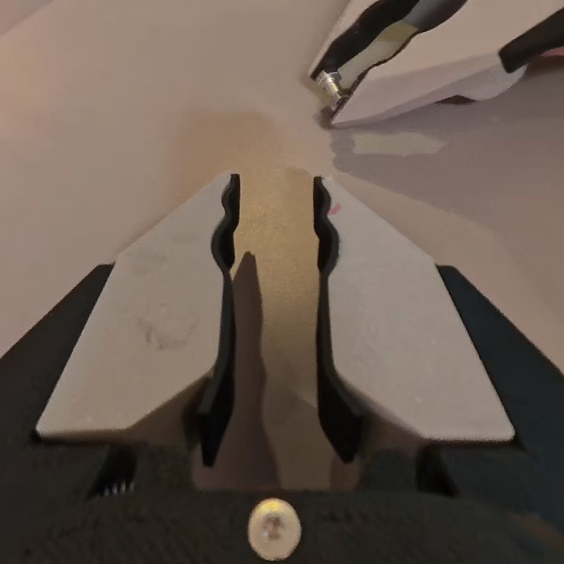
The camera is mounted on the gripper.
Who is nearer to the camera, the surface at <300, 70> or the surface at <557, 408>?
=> The surface at <557, 408>.
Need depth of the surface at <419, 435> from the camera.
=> 6.7 cm.
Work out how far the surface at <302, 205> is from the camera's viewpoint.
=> 18.3 cm.
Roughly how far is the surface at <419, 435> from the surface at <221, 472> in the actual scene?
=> 10.4 cm.
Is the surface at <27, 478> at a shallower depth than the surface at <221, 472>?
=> Yep.
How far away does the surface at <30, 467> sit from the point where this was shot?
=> 6.3 cm.
